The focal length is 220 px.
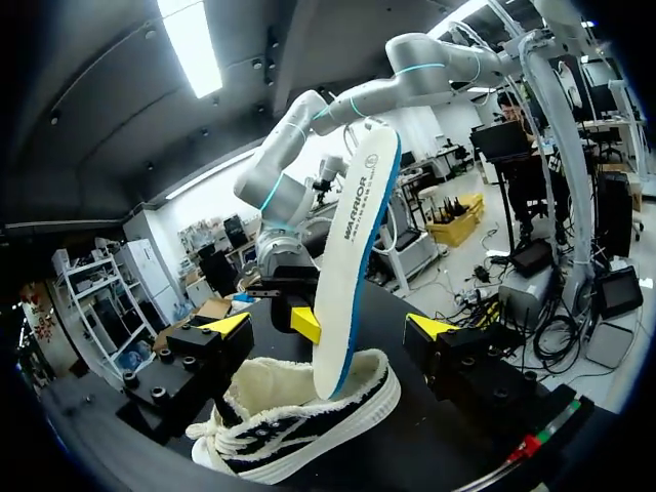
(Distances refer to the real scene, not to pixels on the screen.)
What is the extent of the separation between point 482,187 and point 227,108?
16.478 feet

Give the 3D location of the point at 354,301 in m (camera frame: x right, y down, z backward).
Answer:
(0.017, 0.043, -0.147)

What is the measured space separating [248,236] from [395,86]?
457.9cm

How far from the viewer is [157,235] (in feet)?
11.949

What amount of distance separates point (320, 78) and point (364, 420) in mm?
5070

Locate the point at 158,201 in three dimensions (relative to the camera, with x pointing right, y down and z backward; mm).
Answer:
(-3975, -903, -3800)

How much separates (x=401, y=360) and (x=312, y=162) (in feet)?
15.866

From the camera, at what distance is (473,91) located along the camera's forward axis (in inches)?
187.92

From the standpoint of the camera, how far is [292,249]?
0.367m

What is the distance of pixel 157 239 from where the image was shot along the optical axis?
11.753ft

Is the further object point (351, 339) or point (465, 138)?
point (465, 138)

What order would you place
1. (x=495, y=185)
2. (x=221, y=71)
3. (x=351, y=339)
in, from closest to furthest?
(x=351, y=339) < (x=221, y=71) < (x=495, y=185)

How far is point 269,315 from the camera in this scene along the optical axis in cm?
51.8

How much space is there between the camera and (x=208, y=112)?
9.777ft

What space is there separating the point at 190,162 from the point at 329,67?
11.507ft

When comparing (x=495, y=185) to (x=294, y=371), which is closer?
(x=294, y=371)

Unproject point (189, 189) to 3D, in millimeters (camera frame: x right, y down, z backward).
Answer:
(-3247, -1183, -4136)

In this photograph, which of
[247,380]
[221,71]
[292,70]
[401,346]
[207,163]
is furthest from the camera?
[207,163]

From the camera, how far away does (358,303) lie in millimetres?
149

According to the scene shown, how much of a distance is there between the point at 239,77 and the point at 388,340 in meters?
3.880

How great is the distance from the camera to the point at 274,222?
1.347ft

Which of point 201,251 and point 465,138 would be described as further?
point 465,138

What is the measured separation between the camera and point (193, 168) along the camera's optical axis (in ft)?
12.333
